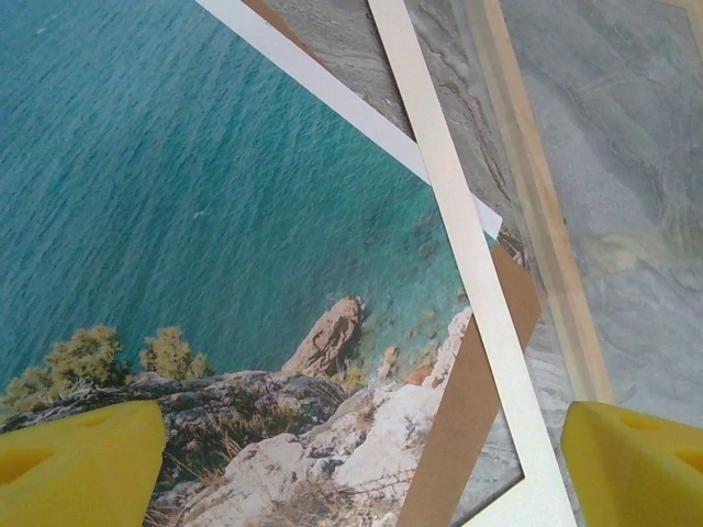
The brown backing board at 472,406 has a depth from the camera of 8.5 inches.
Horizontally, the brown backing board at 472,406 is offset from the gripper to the right.
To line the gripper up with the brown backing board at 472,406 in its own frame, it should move 2.2 inches to the right and 3.4 inches down.
